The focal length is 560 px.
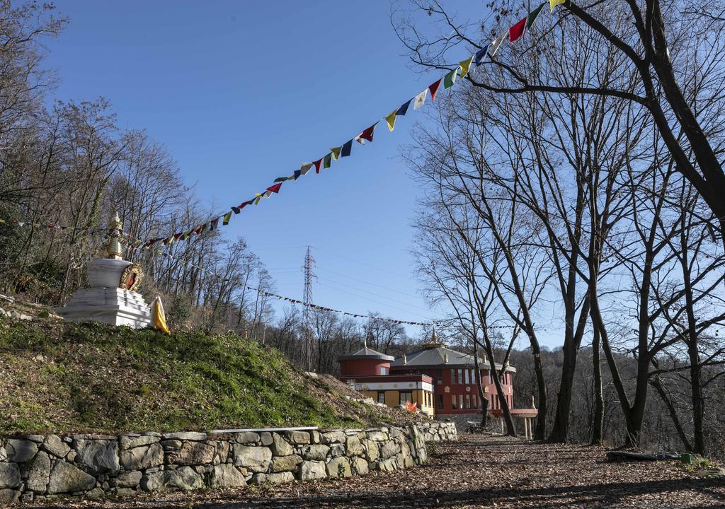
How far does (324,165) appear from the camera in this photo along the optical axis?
444 inches

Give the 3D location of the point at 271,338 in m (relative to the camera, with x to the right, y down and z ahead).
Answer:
(-10.14, 9.35, 62.75)

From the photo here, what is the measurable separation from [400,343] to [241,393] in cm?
6935

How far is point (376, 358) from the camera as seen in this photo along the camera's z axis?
41.4m

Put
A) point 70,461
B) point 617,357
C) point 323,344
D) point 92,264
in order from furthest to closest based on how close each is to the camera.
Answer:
1. point 323,344
2. point 617,357
3. point 92,264
4. point 70,461

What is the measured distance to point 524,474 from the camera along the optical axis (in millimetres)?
9789

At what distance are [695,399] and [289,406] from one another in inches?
517

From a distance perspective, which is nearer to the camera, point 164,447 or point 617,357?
point 164,447

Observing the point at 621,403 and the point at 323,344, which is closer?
the point at 621,403

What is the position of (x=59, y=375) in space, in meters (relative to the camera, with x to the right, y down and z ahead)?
(-4.84, 1.93, 9.01)

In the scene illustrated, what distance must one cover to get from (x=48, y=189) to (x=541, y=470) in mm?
20214

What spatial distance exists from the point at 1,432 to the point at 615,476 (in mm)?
8802

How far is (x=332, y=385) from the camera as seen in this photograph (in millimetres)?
18797

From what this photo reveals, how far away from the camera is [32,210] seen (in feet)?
73.4

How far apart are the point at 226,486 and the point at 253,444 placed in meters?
0.73

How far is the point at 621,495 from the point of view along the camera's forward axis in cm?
734

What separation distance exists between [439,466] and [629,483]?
3972 millimetres

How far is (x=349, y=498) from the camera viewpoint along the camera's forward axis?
716 centimetres

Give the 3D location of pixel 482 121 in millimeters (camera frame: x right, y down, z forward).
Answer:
(3536, -3932, 16594)

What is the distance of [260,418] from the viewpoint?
404 inches

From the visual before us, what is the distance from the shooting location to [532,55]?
42.0 feet

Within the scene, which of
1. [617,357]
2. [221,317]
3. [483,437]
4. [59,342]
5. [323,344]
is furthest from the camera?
[323,344]

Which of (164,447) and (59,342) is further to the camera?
(59,342)
